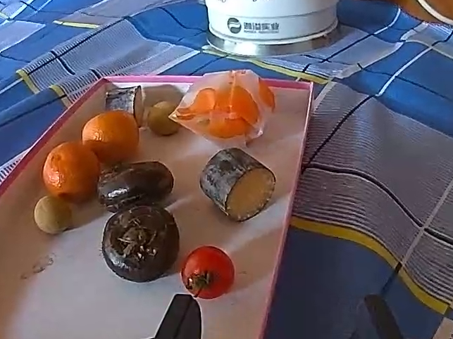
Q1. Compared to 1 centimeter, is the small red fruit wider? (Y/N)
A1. Y

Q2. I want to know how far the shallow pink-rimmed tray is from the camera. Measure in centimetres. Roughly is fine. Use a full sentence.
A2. Seen from the camera, the shallow pink-rimmed tray lies at a depth of 20 centimeters.

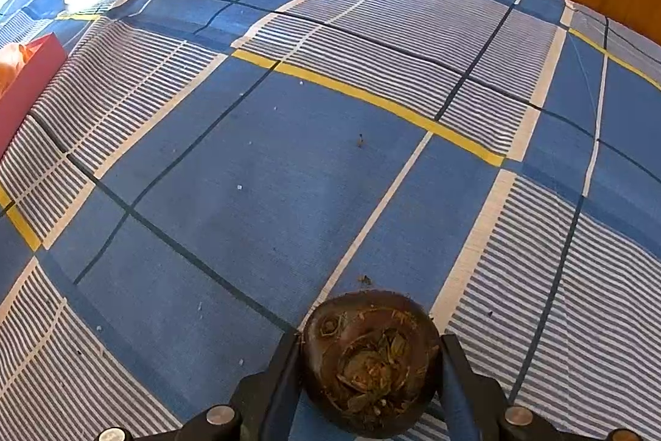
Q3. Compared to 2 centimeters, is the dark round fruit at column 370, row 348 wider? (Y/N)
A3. Y

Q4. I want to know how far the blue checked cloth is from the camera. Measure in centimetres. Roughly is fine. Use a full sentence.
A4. Seen from the camera, the blue checked cloth lies at a depth of 17 centimeters.

